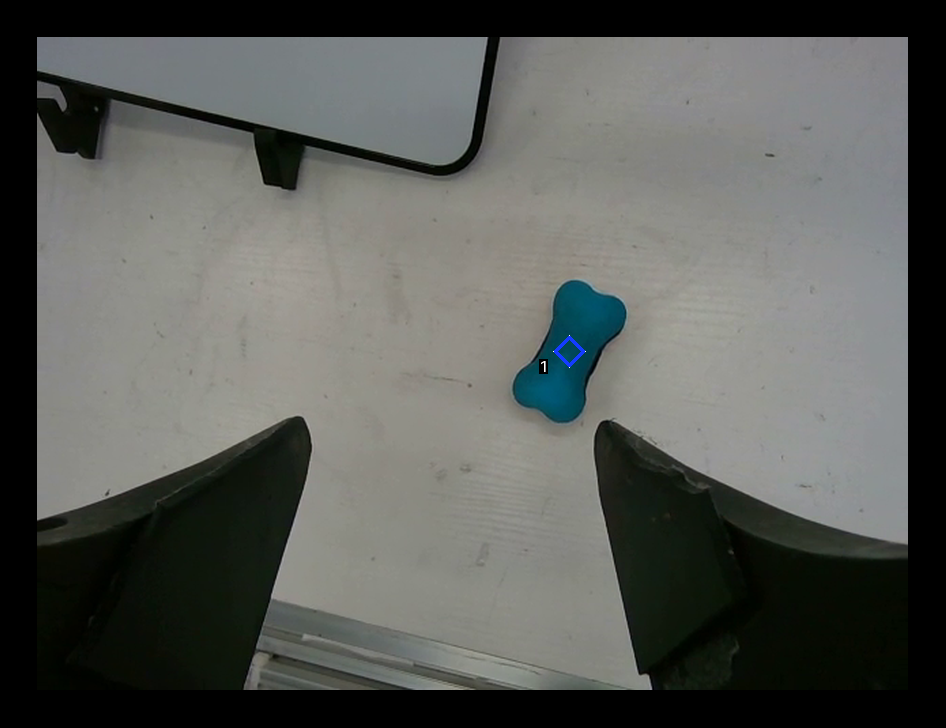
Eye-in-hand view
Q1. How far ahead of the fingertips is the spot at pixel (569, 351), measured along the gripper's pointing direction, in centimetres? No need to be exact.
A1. 10 cm

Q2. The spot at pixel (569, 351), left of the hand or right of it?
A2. right

